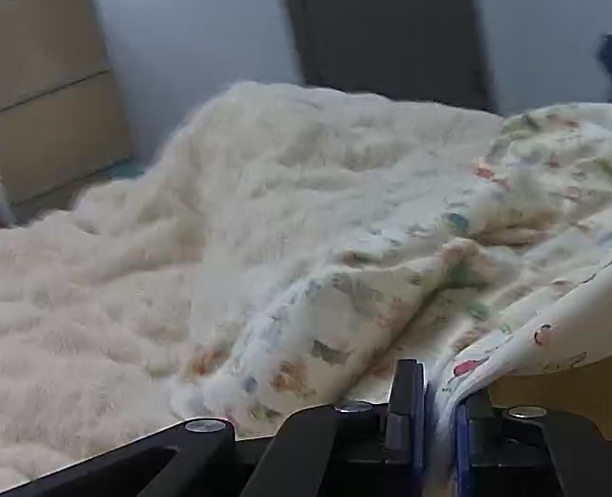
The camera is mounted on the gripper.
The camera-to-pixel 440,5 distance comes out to 2.60 m.
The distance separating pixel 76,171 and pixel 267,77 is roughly 0.87 m.
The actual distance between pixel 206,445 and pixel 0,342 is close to 0.70 m.
